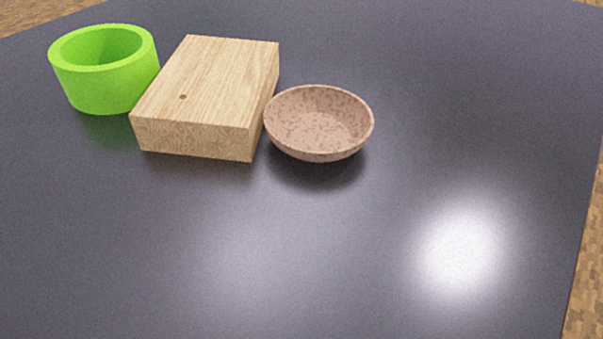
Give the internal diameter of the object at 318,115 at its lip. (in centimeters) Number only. 9.3
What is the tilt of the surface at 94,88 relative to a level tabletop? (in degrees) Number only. 90
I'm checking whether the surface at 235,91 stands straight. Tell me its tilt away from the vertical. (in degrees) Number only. 90
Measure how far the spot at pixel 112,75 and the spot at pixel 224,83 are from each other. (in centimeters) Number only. 10.2
